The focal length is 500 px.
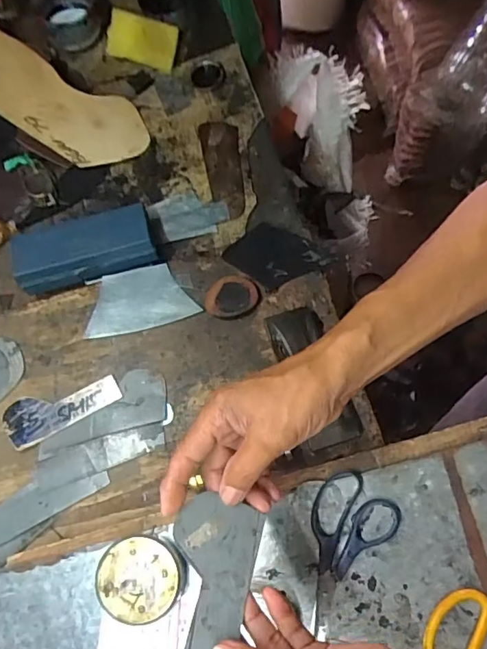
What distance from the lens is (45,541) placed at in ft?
1.612

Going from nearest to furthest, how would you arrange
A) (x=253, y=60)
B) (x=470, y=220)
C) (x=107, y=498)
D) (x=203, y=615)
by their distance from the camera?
(x=203, y=615) < (x=470, y=220) < (x=107, y=498) < (x=253, y=60)

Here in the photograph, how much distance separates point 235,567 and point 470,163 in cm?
147.4

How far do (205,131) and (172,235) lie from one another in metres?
0.151

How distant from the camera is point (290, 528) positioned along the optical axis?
441 mm

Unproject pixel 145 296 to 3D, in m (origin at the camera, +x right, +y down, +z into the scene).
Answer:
(-0.107, -0.026, 0.583)

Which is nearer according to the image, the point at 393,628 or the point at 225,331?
the point at 393,628

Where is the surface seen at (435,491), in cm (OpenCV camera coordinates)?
(17.8, 15.6, 43.4)

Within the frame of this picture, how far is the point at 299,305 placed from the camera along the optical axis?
0.566 meters

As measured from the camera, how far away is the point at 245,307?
0.561 metres

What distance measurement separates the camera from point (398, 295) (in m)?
0.345

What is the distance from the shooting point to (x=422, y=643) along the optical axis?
0.392m

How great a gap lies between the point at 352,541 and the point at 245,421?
0.608ft

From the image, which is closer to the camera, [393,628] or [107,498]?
[393,628]

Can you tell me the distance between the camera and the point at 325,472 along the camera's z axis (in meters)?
0.458

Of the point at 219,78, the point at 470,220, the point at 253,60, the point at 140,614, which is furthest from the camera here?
the point at 253,60

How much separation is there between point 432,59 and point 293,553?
1556 millimetres

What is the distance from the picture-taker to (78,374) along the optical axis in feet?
1.833

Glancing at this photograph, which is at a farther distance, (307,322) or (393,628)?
(307,322)

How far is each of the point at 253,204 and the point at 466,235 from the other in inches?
12.52

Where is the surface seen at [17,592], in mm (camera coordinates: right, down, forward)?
(-214, 255, 454)

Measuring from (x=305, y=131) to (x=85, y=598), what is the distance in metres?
0.873

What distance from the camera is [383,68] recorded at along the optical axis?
1703mm
